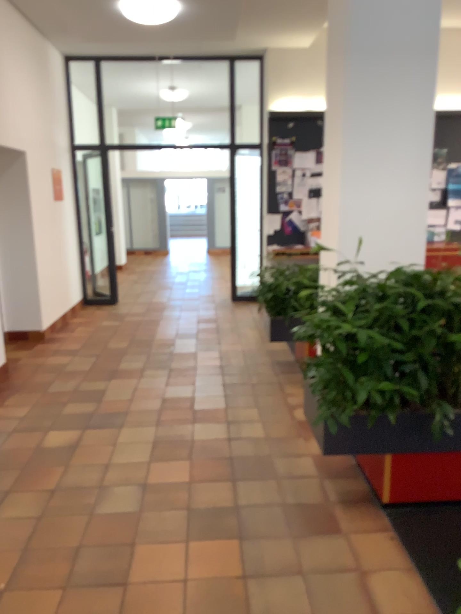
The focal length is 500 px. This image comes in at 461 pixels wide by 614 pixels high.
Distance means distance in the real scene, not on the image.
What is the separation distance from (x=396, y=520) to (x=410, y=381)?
2.33 feet

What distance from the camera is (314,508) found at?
2605 millimetres

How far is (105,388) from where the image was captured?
4.23 meters

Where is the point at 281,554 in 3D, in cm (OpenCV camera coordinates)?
(23, 116, 228)

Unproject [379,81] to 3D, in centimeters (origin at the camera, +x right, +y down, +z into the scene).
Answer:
(94, -137, 314)

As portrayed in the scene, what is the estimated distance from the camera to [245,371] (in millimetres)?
4531

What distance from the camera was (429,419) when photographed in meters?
2.50

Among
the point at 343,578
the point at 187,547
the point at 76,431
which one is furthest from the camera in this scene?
the point at 76,431

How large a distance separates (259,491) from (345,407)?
73 centimetres

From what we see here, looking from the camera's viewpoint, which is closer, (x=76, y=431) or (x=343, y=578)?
(x=343, y=578)

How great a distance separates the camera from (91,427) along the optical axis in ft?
11.7

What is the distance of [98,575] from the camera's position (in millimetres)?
2174

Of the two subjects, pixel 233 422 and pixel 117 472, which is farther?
pixel 233 422

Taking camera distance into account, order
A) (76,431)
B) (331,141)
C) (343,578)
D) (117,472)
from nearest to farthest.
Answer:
(343,578) < (117,472) < (331,141) < (76,431)

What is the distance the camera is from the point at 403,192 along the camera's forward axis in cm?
328

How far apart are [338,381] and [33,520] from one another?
5.56ft

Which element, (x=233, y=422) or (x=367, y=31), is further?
(x=233, y=422)

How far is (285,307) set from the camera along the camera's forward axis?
448cm

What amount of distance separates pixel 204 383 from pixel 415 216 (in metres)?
2.16

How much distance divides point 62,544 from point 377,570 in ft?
4.73

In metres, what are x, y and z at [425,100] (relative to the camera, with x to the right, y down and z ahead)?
(1.23, -1.26, 3.15)

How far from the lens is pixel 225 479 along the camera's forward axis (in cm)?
288

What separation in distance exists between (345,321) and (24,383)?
3030 mm
